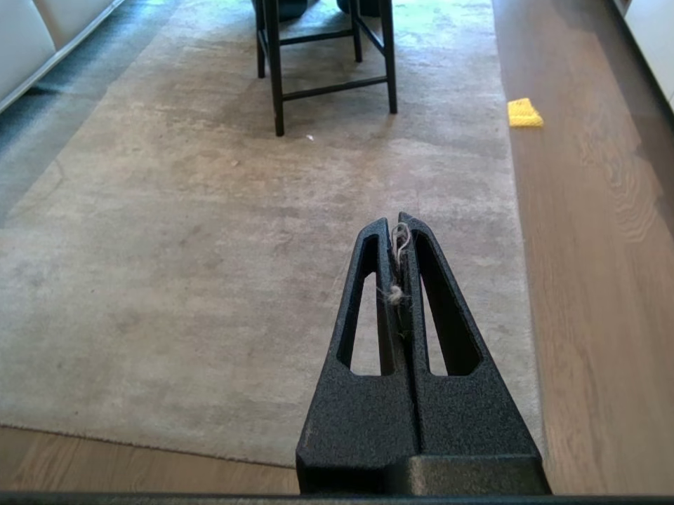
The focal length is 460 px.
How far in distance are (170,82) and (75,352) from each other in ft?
3.70

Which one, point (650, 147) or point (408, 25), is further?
point (408, 25)

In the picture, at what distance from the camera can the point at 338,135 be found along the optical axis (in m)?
1.51

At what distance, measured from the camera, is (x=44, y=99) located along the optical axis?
171.5cm

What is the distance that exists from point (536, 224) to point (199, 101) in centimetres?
122.5

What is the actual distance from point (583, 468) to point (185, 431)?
0.78 meters

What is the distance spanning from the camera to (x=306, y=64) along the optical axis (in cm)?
179.8

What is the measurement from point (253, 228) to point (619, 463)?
39.17 inches

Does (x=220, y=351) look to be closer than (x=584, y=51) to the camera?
Yes

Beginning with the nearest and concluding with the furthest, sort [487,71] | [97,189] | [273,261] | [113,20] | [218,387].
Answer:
[218,387]
[273,261]
[97,189]
[487,71]
[113,20]

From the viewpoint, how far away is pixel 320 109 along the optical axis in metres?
1.60

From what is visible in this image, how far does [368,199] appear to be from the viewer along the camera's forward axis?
51.57 inches

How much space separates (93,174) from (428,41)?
138.5 cm

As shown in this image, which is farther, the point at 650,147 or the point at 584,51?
the point at 584,51

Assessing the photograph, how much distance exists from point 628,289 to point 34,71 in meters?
1.91

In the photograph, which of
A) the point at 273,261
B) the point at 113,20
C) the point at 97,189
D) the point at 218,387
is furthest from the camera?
the point at 113,20

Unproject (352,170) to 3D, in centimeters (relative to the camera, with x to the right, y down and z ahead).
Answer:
(4.6, -24.8, 139.3)

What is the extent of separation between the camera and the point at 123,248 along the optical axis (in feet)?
4.06

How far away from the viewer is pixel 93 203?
4.434ft

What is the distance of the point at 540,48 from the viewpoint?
6.078 ft

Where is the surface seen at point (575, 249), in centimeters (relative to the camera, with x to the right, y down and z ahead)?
(62.4, -0.8, 116.8)

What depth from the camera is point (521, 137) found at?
1.48 metres

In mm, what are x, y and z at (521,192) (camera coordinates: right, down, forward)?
(538, -175, 1312)
